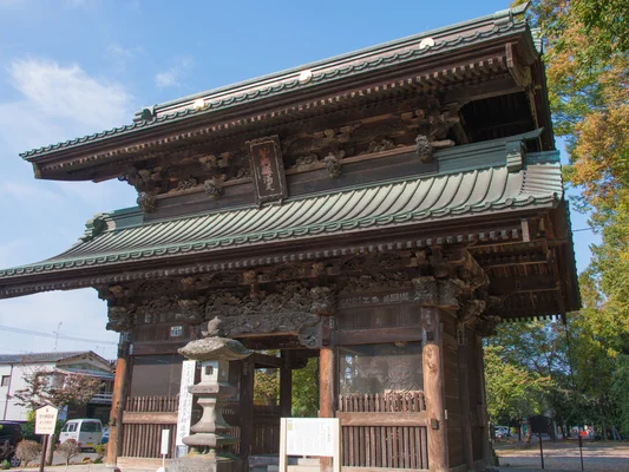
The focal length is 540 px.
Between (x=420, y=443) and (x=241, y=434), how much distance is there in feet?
14.1

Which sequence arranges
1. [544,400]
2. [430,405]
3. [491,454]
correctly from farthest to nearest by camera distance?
[544,400]
[491,454]
[430,405]

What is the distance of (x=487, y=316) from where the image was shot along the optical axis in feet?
42.9

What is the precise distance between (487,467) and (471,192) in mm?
6672

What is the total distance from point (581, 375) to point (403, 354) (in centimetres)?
3630

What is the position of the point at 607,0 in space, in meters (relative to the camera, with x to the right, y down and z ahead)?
(4.63, -3.73, 8.65)

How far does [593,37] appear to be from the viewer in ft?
33.8

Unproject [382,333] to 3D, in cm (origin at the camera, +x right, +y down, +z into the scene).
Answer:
(122, 174, 973)

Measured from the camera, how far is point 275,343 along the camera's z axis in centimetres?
1366

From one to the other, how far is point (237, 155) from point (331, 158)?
239 cm

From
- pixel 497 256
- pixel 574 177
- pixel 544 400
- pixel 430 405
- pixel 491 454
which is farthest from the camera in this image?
pixel 544 400

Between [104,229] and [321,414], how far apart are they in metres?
7.95

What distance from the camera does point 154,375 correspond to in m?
11.9

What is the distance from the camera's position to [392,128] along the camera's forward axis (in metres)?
11.1

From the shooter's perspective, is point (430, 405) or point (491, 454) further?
point (491, 454)

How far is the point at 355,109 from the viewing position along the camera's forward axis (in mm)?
10952

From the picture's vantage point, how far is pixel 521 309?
14527mm

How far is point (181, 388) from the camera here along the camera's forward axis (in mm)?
11097

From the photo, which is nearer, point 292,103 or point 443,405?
point 443,405

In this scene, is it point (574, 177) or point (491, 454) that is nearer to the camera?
point (491, 454)

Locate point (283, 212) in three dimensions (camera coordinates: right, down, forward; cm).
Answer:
(-64, -48, 1138)

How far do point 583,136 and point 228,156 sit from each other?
11.8m

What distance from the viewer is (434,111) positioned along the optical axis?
10.5 m
